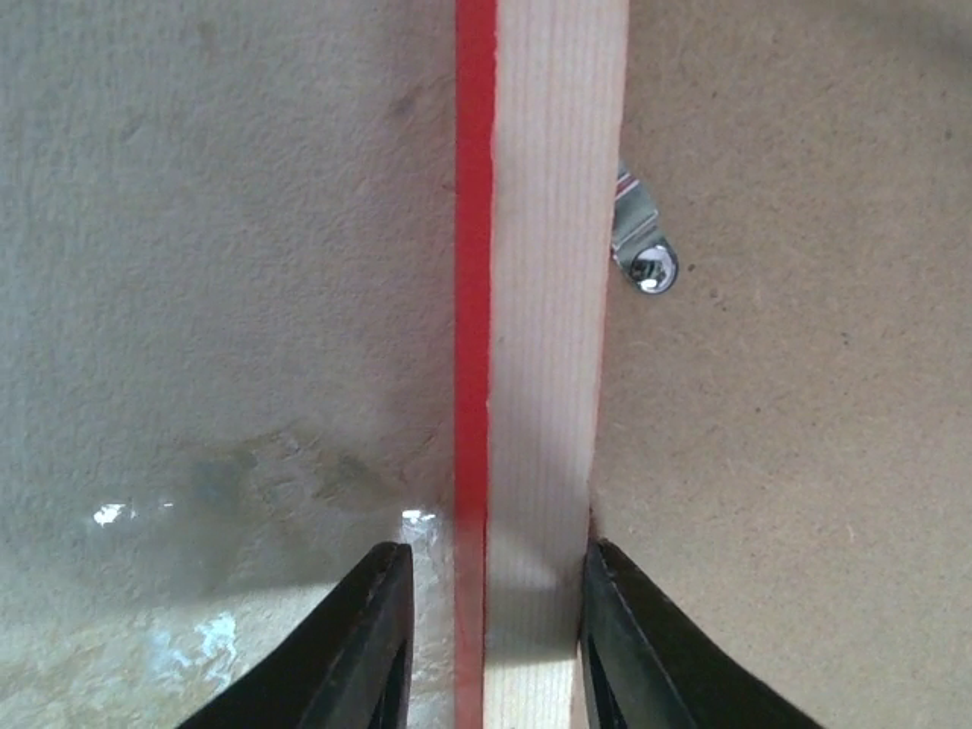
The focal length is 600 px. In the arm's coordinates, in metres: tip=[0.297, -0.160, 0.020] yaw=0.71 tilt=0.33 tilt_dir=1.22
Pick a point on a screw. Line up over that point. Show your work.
Screw: at (653, 272)
Spot straight below the gripper: (496, 576)
Offset right in the image ≈ 0.026 m
Offset up in the image ≈ 0.047 m
Image right, in the arm's axes = (cos(yaw), sin(yaw)) = (cos(0.71), sin(0.71)) = (0.758, 0.652)
Image up, in the arm's axes = (-sin(yaw), cos(yaw)) = (-0.652, 0.758)
Move = offset right × image right + offset up × image up = 0.026 × (0.758, 0.652) + 0.047 × (-0.652, 0.758) = (-0.011, 0.053) m
Goal = tip + move = (0.297, -0.160) + (-0.011, 0.053) = (0.286, -0.107) m
Distance to move = √((-0.011)² + 0.053²) = 0.054 m
Lined up before the move (within 0.02 m)? 0.054 ≥ 0.02, so no
